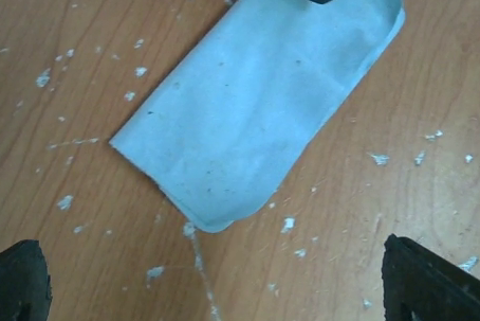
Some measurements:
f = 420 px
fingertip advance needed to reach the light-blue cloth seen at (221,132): 3.4 in.
